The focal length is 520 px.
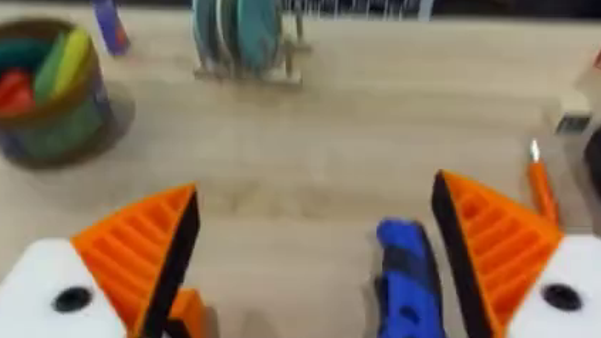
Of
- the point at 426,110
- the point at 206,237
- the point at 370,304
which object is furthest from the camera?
the point at 426,110

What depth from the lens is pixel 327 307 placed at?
0.447 metres

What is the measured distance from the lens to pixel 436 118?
57.5 cm

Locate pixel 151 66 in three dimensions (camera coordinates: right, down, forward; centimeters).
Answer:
(-18.0, -12.5, 62.7)

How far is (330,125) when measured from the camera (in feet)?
1.867

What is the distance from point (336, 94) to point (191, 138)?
172 mm

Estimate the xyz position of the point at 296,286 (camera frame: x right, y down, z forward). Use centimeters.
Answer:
(-0.4, 10.3, 45.8)

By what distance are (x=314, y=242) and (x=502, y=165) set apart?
215 millimetres

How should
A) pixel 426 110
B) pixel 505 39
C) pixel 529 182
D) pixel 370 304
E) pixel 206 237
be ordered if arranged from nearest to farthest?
1. pixel 370 304
2. pixel 206 237
3. pixel 529 182
4. pixel 426 110
5. pixel 505 39

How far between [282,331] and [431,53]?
39.0 centimetres

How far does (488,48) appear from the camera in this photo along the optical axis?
2.123 ft

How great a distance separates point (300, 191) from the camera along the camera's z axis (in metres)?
0.517

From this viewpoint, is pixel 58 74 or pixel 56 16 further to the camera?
pixel 56 16

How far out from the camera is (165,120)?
1.882 ft

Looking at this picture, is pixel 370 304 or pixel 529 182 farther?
pixel 529 182

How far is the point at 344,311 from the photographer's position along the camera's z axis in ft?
1.461

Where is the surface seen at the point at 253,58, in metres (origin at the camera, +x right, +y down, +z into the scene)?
(-0.052, -0.122, 0.570)

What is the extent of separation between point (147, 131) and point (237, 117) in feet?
0.325

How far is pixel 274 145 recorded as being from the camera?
552mm

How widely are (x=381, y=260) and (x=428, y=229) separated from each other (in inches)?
2.25

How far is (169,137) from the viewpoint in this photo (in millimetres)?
559

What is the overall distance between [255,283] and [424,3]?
128.2cm

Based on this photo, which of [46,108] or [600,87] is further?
[600,87]
